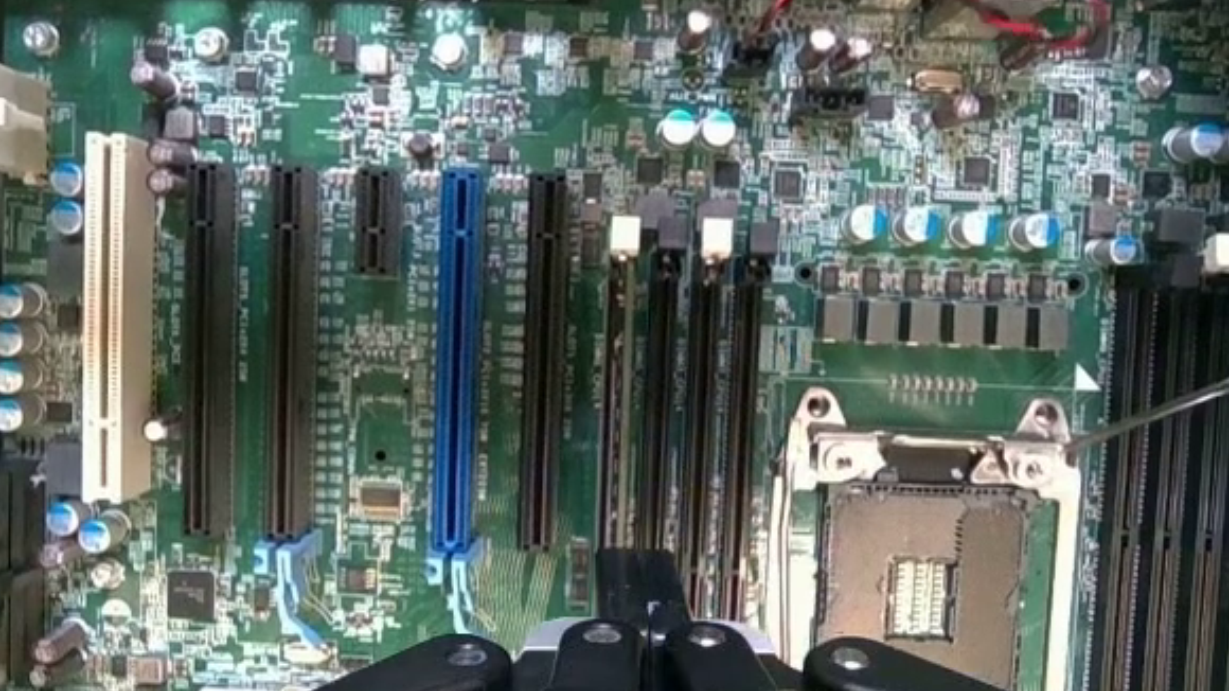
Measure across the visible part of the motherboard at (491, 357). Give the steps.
Actual size ≈ 27.0 cm
Endpoints: (5, 391), (1113, 315)
Size in the image = √((1113 − 5)² + (391 − 315)²) = 1111 px
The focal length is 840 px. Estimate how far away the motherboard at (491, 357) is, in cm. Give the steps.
Distance = focal length × actual size ÷ size in the image = 840 × 27.0 ÷ 1111 = 20.4 cm
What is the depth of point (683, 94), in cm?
20.2
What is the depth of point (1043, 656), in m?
0.207
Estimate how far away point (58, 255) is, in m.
0.202
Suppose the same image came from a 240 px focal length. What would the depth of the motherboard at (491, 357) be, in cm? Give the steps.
Distance = focal length × actual size ÷ size in the image = 240 × 27.0 ÷ 1111 = 5.8 cm
